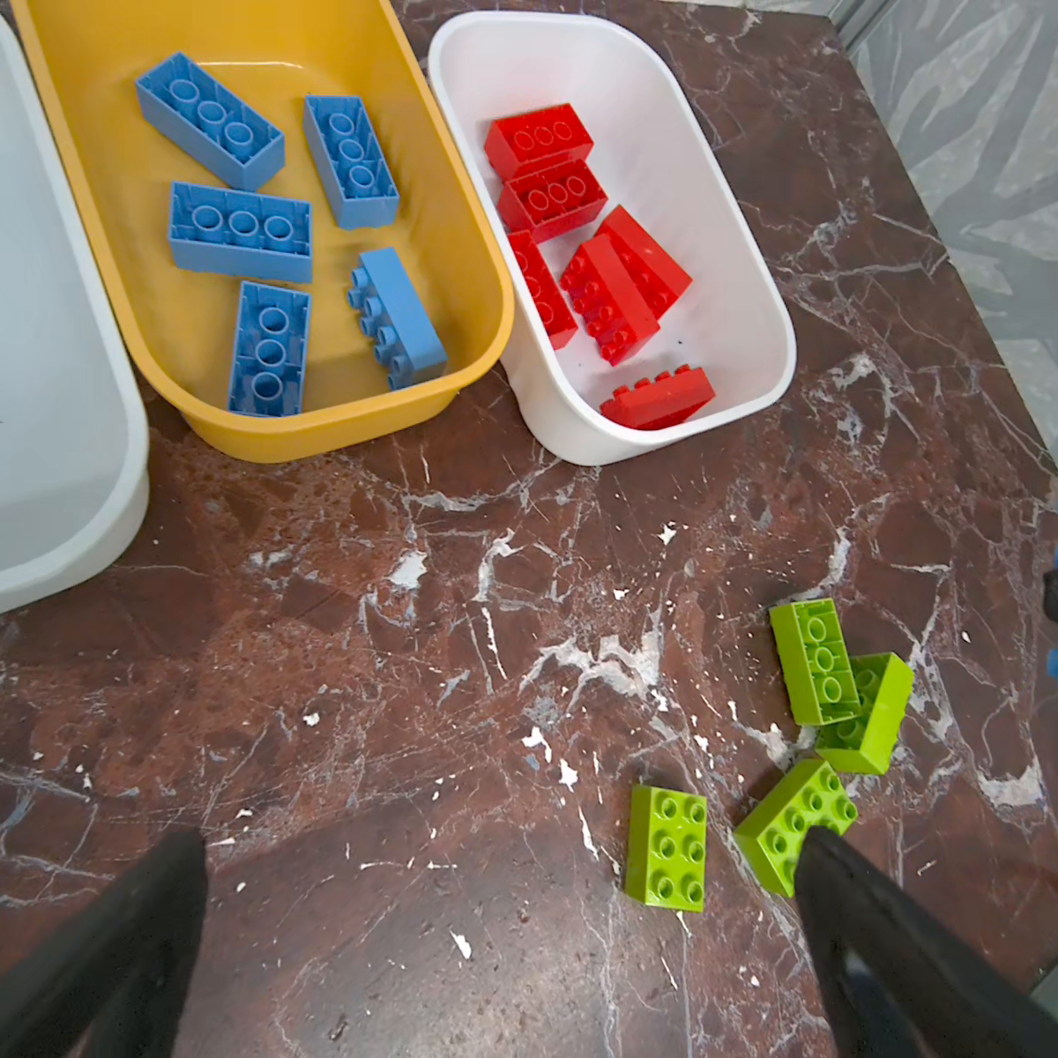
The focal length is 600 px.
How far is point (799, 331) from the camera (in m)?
0.44
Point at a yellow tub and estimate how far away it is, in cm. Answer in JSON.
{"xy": [277, 49], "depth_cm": 33.5}
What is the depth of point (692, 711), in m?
0.33
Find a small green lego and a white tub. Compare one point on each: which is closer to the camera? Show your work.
Small green lego: at (671, 817), depth ≈ 28.5 cm
White tub: at (506, 63), depth ≈ 34.9 cm
Comparison: 28.5 < 34.9
Closer to the camera: small green lego
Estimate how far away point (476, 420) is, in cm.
33.2
